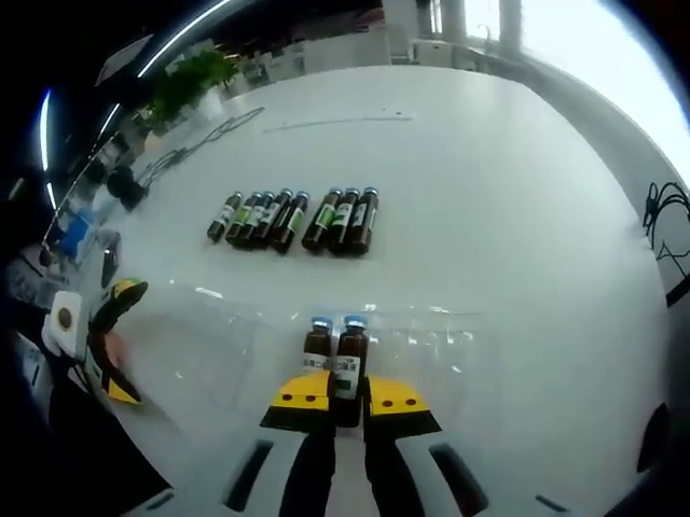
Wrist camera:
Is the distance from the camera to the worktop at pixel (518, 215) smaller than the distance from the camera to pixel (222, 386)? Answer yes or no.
No.
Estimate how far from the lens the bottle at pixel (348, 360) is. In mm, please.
112
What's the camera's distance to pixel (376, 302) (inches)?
6.5
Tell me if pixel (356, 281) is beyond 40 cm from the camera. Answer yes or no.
No.
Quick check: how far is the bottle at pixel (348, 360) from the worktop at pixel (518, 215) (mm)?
207
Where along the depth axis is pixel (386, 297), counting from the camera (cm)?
16.5
